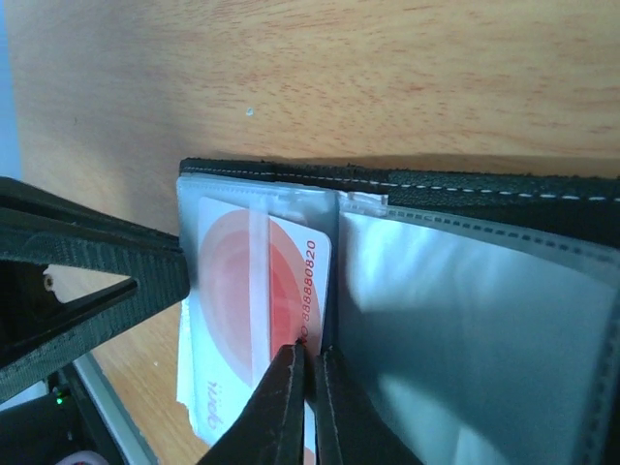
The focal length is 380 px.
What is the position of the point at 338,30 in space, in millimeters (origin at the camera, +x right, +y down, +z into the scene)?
(7, -47, 89)

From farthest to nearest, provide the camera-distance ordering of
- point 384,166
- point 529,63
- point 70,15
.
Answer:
point 70,15
point 384,166
point 529,63

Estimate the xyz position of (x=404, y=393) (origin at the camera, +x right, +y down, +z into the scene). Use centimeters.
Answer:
(2.0, 3.4, 7.9)

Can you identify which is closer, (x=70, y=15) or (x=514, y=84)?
(x=514, y=84)

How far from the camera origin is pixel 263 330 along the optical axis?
102 mm

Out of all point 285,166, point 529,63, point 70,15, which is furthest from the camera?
point 70,15

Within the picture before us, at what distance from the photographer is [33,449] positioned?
29.2 cm

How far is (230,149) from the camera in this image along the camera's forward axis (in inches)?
5.04

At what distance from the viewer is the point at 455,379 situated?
70 millimetres

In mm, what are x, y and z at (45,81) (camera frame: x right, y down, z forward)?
(-214, -121, 307)

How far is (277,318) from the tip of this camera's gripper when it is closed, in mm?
14

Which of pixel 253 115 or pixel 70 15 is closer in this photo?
pixel 253 115

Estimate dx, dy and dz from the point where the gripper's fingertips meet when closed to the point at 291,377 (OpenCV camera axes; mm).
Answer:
(-4, -5, -21)

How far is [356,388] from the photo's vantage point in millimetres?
69

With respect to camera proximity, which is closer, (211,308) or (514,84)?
(514,84)

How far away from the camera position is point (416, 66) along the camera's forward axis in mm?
77

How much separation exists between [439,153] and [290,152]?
0.04 metres

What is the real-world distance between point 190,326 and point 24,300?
0.05m

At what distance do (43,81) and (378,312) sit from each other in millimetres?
355

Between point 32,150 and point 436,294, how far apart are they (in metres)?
0.45

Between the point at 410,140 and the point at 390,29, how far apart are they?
0.078 ft

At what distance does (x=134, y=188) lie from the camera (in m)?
0.20

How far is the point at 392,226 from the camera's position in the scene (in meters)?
0.08

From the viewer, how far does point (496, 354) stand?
0.210 feet

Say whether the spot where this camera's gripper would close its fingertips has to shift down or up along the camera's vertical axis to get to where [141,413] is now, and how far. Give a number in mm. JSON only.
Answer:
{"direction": "down", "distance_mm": 80}

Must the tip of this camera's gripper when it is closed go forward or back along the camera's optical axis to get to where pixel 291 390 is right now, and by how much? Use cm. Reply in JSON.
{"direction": "back", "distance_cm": 2.5}

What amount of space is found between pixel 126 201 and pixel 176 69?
0.291 ft
